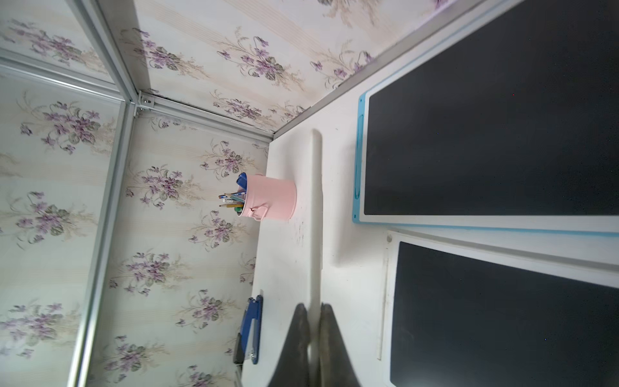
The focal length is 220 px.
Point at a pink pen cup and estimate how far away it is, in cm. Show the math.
Location: (271, 194)
Endpoints: (245, 195), (295, 204)
Size in the image = √((295 - 245)² + (204 - 195)²) = 51 px
Real size ≈ 11.5 cm
Distance = focal length × real size / size in the image = 220 × 11.5 / 51 = 49.6 cm
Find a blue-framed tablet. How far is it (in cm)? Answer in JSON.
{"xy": [488, 126], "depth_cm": 18.9}
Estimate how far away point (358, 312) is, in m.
0.293
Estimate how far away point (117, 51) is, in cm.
39.2
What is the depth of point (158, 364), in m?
0.621
